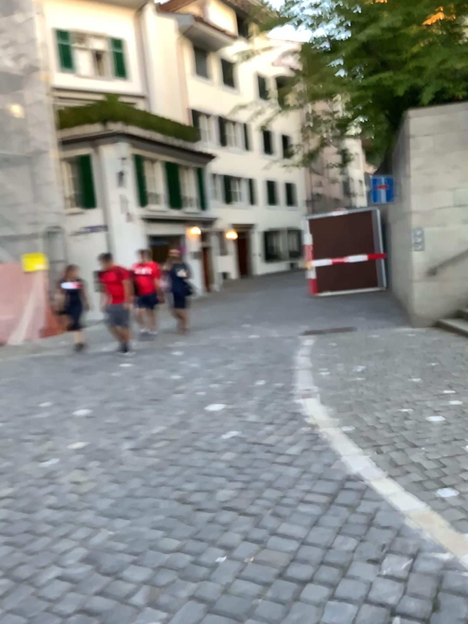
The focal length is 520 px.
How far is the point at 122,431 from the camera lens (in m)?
4.43

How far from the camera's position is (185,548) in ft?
8.23

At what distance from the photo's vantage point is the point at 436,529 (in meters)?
2.53

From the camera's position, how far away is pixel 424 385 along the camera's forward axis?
4.80 meters

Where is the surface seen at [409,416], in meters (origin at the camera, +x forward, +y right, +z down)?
(4.07, 1.37, 0.87)

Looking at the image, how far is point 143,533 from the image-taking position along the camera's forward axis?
2.69 metres

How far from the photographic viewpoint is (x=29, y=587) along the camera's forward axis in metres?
2.31

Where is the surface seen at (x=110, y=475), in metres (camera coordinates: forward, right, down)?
(3.49, -0.82, 1.14)

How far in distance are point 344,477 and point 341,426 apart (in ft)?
3.04

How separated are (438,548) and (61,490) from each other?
2.23 metres

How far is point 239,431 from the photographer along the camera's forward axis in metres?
4.20

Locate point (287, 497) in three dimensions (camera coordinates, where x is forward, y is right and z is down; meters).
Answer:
(2.97, 0.31, 1.09)

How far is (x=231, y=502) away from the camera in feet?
9.69

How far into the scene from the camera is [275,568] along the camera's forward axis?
2295 mm

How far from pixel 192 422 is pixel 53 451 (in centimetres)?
117
